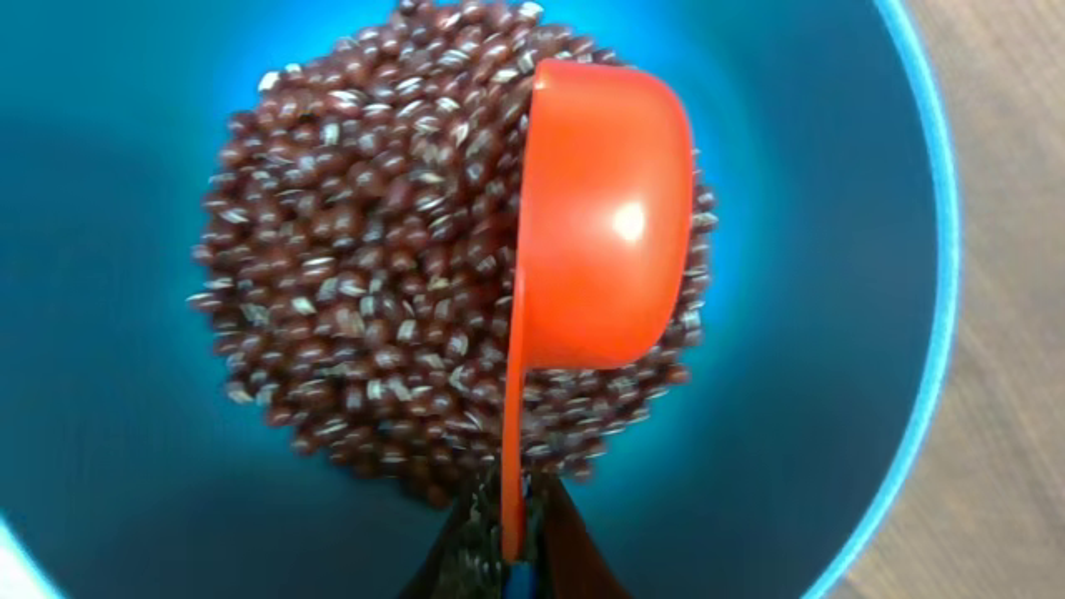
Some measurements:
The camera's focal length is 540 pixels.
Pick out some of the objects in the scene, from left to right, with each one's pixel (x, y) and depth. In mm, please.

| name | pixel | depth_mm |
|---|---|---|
| blue bowl | [127, 471] | 97 |
| brown bean | [208, 301] | 123 |
| brown bean | [278, 415] | 128 |
| brown bean | [303, 445] | 130 |
| brown bean | [310, 351] | 125 |
| brown bean | [313, 272] | 123 |
| brown bean | [333, 428] | 131 |
| brown bean | [360, 370] | 127 |
| brown bean | [368, 258] | 124 |
| brown bean | [378, 333] | 126 |
| brown bean | [386, 358] | 127 |
| brown bean | [391, 456] | 135 |
| brown bean | [403, 260] | 124 |
| brown bean | [411, 285] | 126 |
| brown bean | [486, 391] | 132 |
| brown bean | [581, 471] | 145 |
| brown bean | [704, 197] | 144 |

